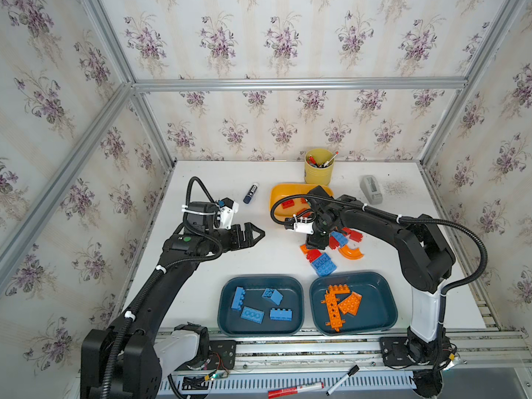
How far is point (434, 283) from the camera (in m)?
0.513
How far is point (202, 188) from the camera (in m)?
0.741
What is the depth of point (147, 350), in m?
0.390
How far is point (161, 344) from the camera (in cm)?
53.1
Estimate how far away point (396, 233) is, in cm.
54.0
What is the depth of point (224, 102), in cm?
105.9
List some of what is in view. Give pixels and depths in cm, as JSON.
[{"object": "blue lego brick", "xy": [247, 313], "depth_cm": 80.6}, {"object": "blue lego brick flat", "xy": [237, 303], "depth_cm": 80.2}, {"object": "blue sloped lego brick", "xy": [274, 296], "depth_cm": 82.3}, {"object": "yellow pen cup", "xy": [319, 163], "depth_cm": 110.1}, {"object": "grey stapler", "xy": [368, 183], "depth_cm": 111.7}, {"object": "blue glue stick", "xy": [251, 192], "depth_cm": 109.9}]
